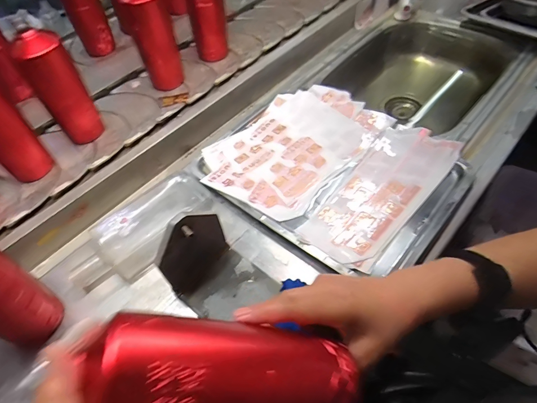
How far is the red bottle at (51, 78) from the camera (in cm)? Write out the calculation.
Edges: (21, 25), (91, 143)
Actual size ≈ 23.0 cm
Size in the image = √((91 − 21)² + (143 − 25)²) = 137 px
Focal length ≈ 330 px
Distance from the camera = focal length × actual size ÷ size in the image = 330 × 23.0 ÷ 137 = 55.4 cm
